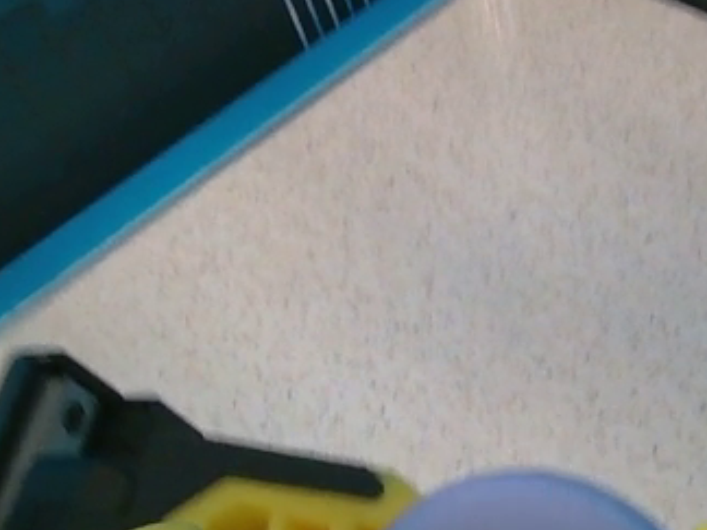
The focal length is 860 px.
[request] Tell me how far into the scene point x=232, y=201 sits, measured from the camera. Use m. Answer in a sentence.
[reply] From where the picture was taken, point x=232, y=201 is about 0.684 m away.
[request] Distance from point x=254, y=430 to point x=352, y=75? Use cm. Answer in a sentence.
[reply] Between point x=352, y=75 and point x=254, y=430, the distance is 33.5 cm.
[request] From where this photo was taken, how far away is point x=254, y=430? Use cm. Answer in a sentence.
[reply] From where the picture was taken, point x=254, y=430 is about 54.9 cm away.
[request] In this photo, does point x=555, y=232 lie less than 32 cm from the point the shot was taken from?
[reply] No.
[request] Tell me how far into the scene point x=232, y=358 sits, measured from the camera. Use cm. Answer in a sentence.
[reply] Looking through the camera, point x=232, y=358 is about 59.0 cm away.
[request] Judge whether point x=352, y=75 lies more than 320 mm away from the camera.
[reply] Yes.
